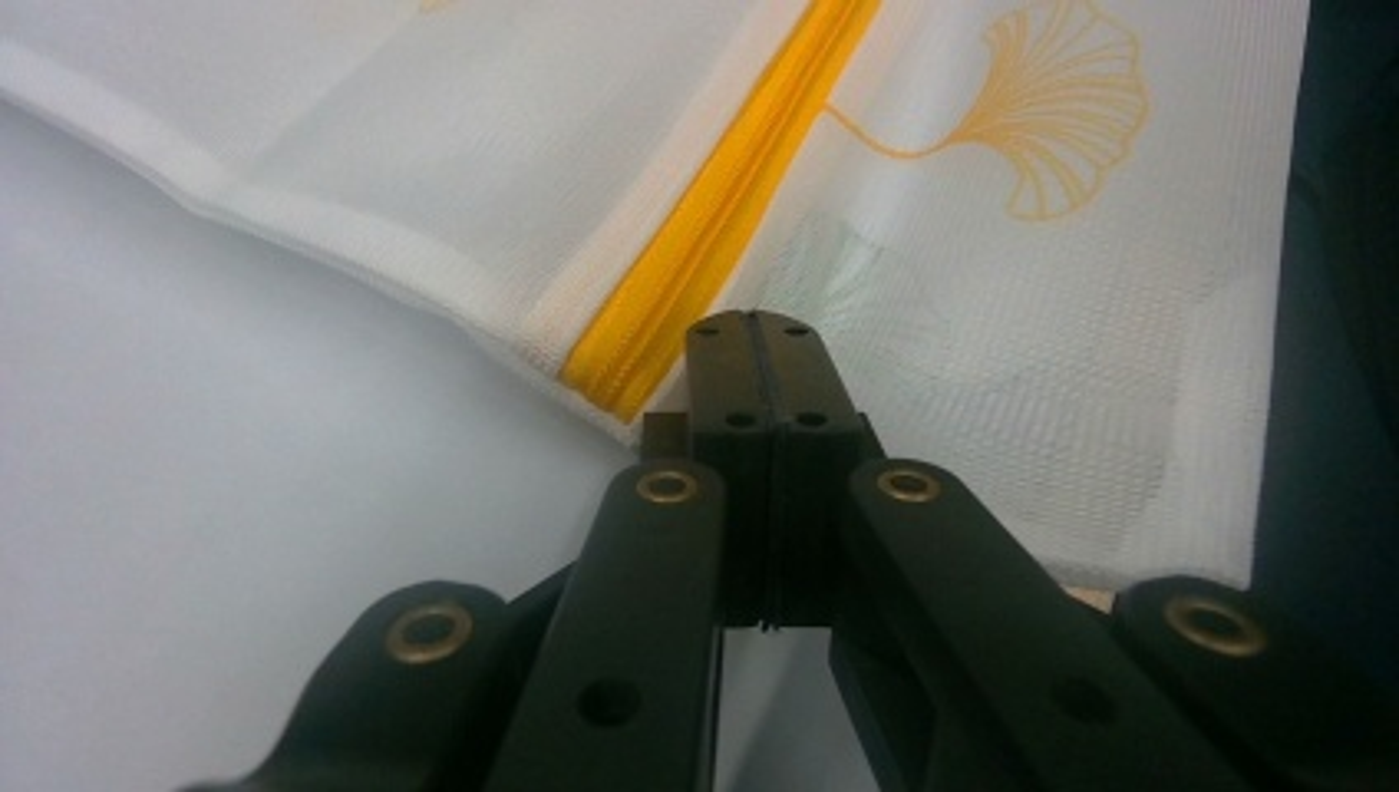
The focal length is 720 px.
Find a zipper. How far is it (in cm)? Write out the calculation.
Pixel: (727, 212)
Edge pixels: (694, 175), (759, 220)
Size in the image = √((759 − 694)² + (220 − 175)²) = 79 px
Actual size ≈ 1.3 cm
Depth = focal length × actual size ÷ size in the image = 720 × 1.3 ÷ 79 = 11.8 cm
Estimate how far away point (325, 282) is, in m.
0.126
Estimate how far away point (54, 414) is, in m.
0.114
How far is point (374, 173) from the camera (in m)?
0.121
